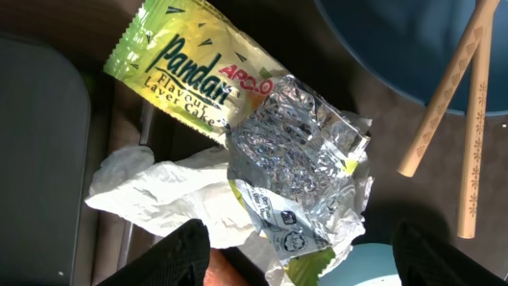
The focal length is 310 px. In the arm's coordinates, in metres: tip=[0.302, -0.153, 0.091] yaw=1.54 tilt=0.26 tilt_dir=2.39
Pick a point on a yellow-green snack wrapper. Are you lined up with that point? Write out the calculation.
Yellow-green snack wrapper: pixel (185, 59)
Spot straight below the gripper: (287, 209)
Offset right in the picture: about -0.041 m
Offset up in the picture: about 0.050 m
Picture right, in the arm's axes = (cos(yaw), sin(yaw)) = (cos(1.54), sin(1.54)) = (0.031, 1.000)
Picture up, in the arm's axes = (-sin(yaw), cos(yaw)) = (-1.000, 0.031)
Move = offset right * picture right + offset up * picture up = -0.041 * (0.031, 1.000) + 0.050 * (-1.000, 0.031) = (-0.051, -0.039) m
New position = tip + move = (0.302, -0.153) + (-0.051, -0.039) = (0.251, -0.192) m
Distance to move = sqrt((-0.051)^2 + (-0.039)^2) = 0.064 m
Lined up (within 0.02 m)? 0.064 >= 0.02, so no
